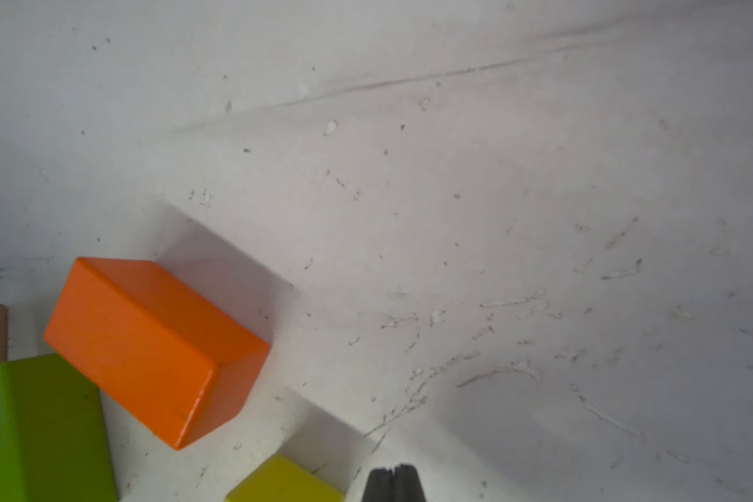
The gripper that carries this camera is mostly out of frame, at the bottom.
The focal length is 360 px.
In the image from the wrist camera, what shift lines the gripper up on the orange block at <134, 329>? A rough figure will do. Move the gripper 80 mm to the left and 25 mm up.
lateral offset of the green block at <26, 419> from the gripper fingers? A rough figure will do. Something like 124 mm to the left.
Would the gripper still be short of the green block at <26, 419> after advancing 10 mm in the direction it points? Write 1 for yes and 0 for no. 1
